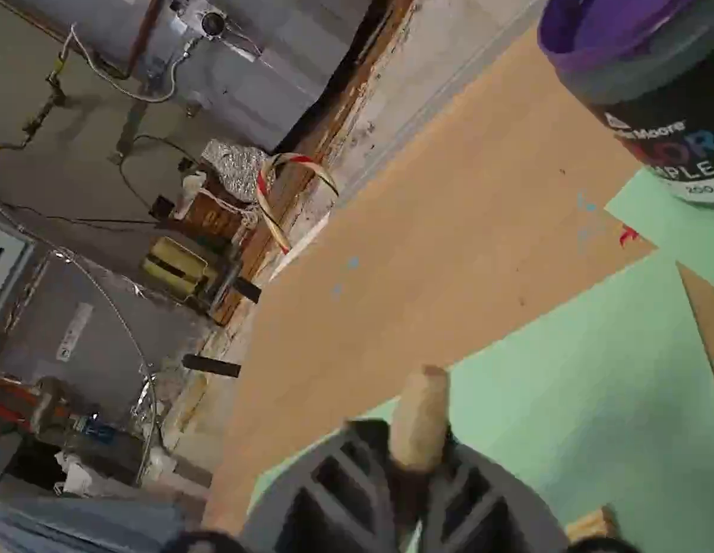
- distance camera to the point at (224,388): 1.39 m
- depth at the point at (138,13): 1.45 m
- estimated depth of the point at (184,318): 1.53 m
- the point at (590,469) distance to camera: 0.17 m
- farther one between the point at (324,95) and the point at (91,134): the point at (91,134)
